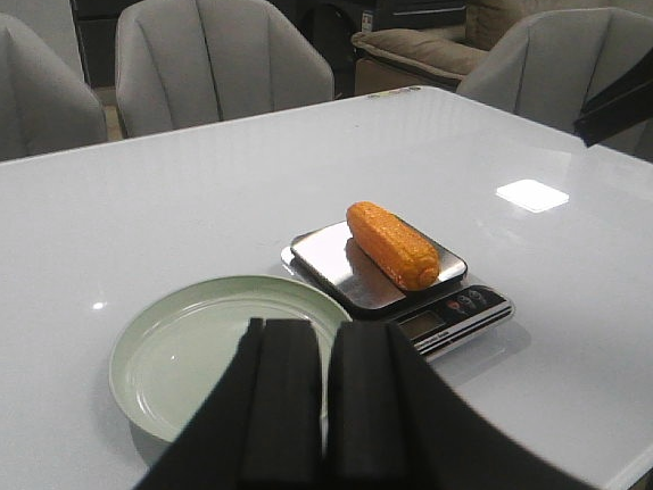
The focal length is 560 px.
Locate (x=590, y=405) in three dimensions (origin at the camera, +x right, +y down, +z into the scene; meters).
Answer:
(0.210, 0.127, 0.450)

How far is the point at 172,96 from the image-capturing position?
117.9 centimetres

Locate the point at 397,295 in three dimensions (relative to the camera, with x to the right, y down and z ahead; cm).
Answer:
(6.4, 4.5, 50.1)

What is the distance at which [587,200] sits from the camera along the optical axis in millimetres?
753

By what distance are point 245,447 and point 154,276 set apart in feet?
1.745

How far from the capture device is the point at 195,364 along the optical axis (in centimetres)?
46.2

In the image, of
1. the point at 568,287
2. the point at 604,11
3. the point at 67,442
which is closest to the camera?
the point at 67,442

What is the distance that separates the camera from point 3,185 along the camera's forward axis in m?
0.745

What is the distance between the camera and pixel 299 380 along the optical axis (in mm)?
92

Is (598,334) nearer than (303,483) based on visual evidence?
No

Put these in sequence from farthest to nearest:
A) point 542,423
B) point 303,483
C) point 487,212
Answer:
point 487,212
point 542,423
point 303,483

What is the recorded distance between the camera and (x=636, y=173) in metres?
0.829

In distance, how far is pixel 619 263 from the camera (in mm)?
624

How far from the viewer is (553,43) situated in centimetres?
114.9

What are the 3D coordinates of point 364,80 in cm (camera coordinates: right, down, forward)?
(13.8, -59.6, 200.2)

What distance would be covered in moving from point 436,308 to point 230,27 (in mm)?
946

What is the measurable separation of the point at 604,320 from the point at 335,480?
1.752ft

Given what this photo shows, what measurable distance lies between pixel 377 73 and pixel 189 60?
896mm

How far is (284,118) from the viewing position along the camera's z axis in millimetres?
995

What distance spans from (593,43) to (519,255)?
759 millimetres

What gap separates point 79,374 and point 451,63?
150.0cm

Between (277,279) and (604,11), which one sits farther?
(604,11)

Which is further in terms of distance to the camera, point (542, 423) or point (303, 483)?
point (542, 423)
